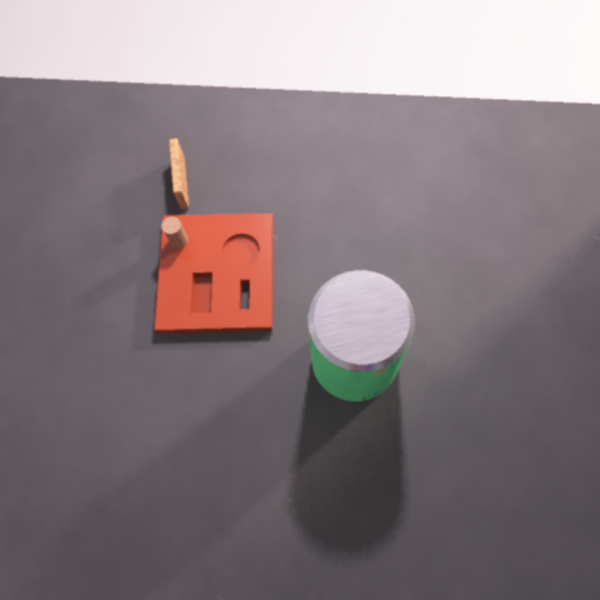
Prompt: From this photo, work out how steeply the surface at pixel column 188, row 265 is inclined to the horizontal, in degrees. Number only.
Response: 1

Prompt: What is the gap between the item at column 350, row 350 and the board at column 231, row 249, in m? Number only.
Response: 0.038

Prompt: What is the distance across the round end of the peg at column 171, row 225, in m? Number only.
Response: 0.016

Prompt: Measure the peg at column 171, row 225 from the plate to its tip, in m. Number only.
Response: 0.029

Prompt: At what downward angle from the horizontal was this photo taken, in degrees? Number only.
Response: 69

